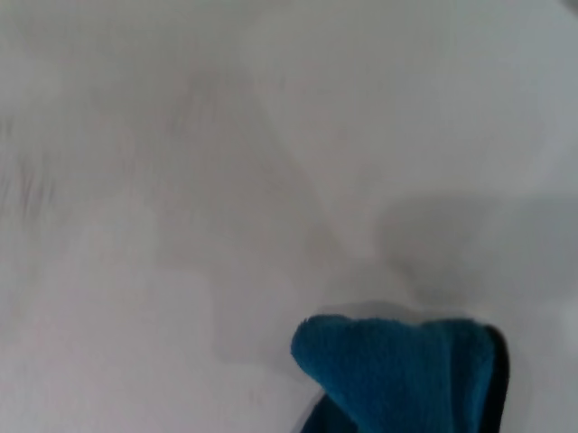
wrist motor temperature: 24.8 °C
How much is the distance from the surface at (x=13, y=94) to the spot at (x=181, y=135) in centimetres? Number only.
7.3

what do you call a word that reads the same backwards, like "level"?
A word that reads the same backwards is called a palindrome.

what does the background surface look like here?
It's a plain, pale grey surface with soft shadows and a few faint smudges.

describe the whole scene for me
A folded teal-blue cloth with dark edging pokes up from the bottom of the frame, right of centre. Behind it is a mostly bare, light grey surface with blurry shadows and some darker marks at the left.

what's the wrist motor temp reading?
The wrist motor temperature is 24.8 °C.

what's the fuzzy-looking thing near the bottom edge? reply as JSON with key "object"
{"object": "folded piece of cloth"}

